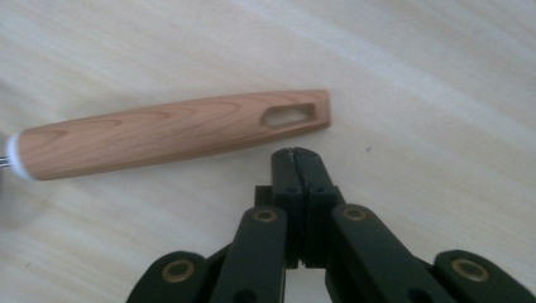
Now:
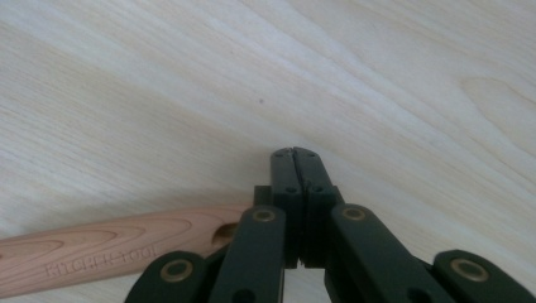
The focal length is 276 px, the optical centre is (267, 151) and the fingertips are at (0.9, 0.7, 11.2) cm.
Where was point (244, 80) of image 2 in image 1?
out of view
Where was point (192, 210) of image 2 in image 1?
[242, 95]
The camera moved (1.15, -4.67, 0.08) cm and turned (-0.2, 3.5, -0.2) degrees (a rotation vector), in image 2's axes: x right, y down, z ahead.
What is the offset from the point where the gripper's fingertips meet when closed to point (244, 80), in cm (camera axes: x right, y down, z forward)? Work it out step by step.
Match in image 1: out of view, so can't triangulate
Depth by eye ~ 12.0 cm
Right of the camera = (x - centre x) * depth / focal length = (244 - 267) * 12.0 / 276 = -1.0 cm
Down from the camera = (y - centre y) * depth / focal length = (80 - 151) * 12.0 / 276 = -3.1 cm
From the fingertips = (right, down, depth) - fingertips = (-1.0, -3.1, 12.0) - (0.9, 0.7, 11.2) = (-1.9, -3.8, 0.8) cm
Between the fingers? no
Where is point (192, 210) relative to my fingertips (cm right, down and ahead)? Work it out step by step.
Match in image 1: (242, 95)
Lens distortion: small
Corrected for the turn = (242, 95) rotated by (0.2, -3.5, 0.2) degrees = (225, 93)
Parallax in y = 93 - 210 = -117 px
Pixels from centre = 93 - 151 = -58 px
Depth = (focal length * move down - pixels from centre * move ahead) / parallax = (276 * (-4.67) - (-58) * 0.08) / (-117) = (-1288.92 - (-4.64)) / (-117) = -1284.28 / (-117) = 11.0 cm
Right of the camera = (x - centre x) * depth / focal length = (192 - 267) * 11.0 / 276 = -3.0 cm
Down from the camera = (y - centre y) * depth / focal length = (210 - 151) * 11.0 / 276 = 2.4 cm
From the fingertips = (right, down, depth) - fingertips = (-3.0, 2.4, 11.0) - (0.9, 0.7, 11.2) = (-3.9, 1.7, -0.2) cm
Between the fingers? maybe
